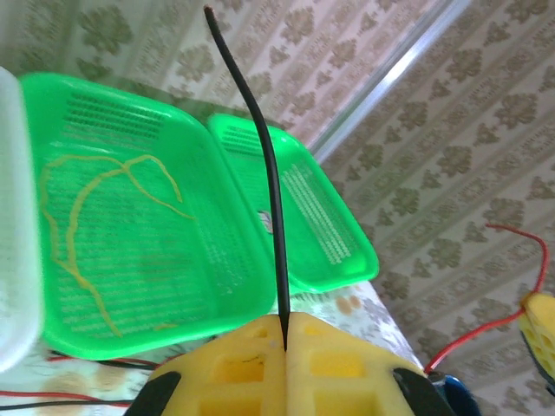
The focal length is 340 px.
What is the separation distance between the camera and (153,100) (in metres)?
0.52

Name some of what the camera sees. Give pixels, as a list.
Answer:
- black cable [271, 173]

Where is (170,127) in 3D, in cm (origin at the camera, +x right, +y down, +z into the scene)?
(-18.0, -13.2, 55.2)

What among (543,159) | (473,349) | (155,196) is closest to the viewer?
(155,196)

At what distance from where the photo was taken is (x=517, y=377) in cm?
60.8

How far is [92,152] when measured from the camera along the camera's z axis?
1.658 ft

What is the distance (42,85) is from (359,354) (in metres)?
0.49

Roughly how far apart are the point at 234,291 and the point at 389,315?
16.28 inches

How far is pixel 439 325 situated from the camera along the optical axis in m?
0.71

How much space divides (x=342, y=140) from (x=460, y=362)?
0.57m

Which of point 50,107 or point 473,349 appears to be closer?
point 50,107

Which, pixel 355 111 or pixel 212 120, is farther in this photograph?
pixel 355 111

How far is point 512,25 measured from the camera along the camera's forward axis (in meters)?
0.63

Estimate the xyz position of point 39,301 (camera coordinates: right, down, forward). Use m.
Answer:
(-0.183, 0.070, 0.253)

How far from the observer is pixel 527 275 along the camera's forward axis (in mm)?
603

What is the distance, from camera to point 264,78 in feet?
2.15

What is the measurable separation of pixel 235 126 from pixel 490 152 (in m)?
0.50

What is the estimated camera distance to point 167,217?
516 millimetres
